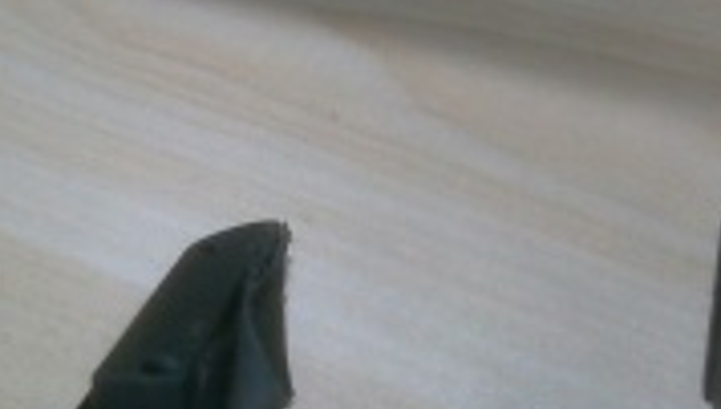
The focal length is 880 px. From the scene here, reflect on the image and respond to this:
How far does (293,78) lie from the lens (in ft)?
0.589

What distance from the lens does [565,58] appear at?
0.555 ft

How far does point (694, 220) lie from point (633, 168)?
0.015m

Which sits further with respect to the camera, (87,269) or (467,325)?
(87,269)

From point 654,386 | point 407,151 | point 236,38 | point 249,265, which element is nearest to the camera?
point 249,265

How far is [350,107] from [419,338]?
0.167ft

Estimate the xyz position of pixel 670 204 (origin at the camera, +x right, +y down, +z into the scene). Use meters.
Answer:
(0.054, 0.000, 0.149)

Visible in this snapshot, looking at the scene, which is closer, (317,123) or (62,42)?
(317,123)

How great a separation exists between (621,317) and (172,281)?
82 millimetres

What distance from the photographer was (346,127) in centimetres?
17.1

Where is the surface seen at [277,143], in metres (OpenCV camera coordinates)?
(-0.016, -0.012, 0.172)

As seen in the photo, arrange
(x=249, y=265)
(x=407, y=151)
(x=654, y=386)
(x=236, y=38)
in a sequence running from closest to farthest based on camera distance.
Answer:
(x=249, y=265) < (x=654, y=386) < (x=407, y=151) < (x=236, y=38)

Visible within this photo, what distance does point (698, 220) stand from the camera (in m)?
0.147

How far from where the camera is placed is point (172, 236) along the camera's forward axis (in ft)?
0.544

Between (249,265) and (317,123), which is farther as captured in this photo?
(317,123)

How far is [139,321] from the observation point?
0.259 feet

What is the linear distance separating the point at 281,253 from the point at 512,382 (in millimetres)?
58

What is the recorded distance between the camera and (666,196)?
15.0cm

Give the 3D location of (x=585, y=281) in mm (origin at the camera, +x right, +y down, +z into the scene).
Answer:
(38, 13, 145)

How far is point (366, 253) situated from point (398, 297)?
0.42 inches

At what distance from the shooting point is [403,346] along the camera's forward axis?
5.73 inches

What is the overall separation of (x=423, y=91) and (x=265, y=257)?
8.7 centimetres

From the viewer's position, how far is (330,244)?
158 millimetres
